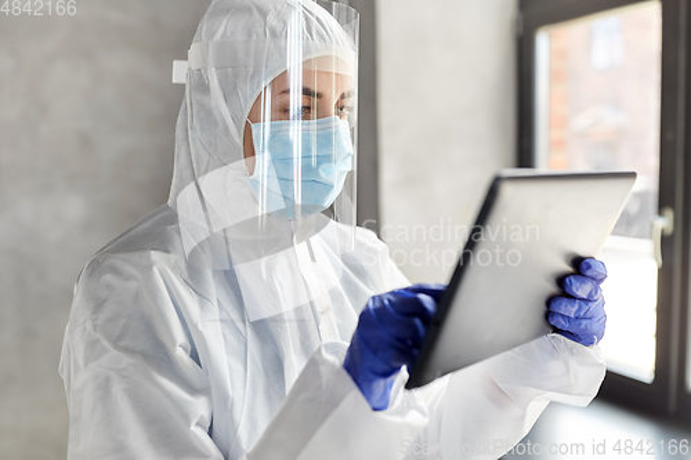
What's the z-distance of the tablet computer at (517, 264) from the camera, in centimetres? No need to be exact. 79 centimetres
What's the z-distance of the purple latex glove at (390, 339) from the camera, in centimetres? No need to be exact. 76 centimetres
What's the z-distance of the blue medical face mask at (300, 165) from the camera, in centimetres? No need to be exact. 91 centimetres
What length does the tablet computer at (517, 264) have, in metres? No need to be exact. 0.28 metres
